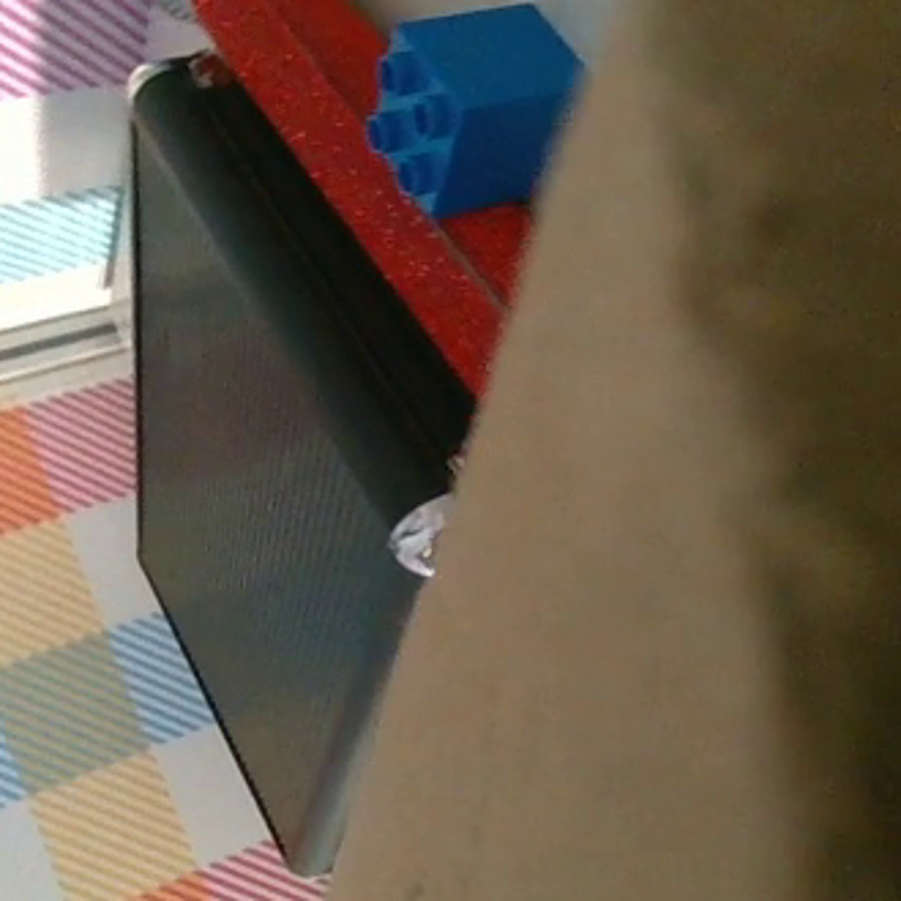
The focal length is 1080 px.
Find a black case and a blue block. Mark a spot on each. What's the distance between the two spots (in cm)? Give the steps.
Black case: at (304, 413), depth ~ 29.6 cm
Blue block: at (479, 86), depth ~ 23.9 cm
Offset in the image plane ~ 7.6 cm
Depth offset = 29.6 - 23.9 = 5.7 cm
Total distance = sqrt(offset in the image plane**2 + depth offset**2) = sqrt(7.6**2 + 5.7**2) = 9.5 cm
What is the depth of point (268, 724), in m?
0.448
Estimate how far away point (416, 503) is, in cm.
26.8
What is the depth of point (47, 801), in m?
0.700
